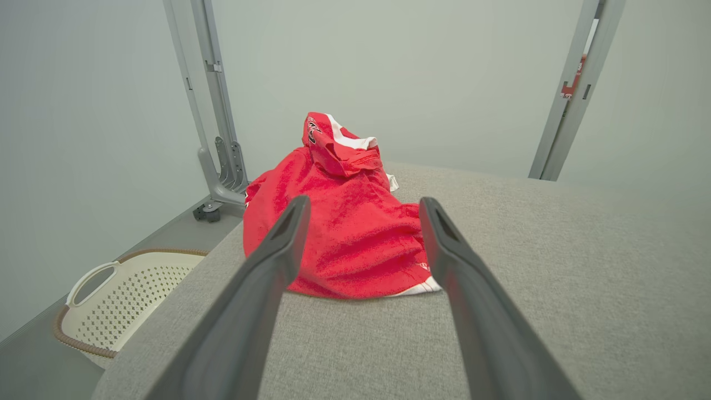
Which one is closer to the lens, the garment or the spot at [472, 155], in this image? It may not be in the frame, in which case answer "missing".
the garment

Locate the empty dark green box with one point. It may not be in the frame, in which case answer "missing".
missing

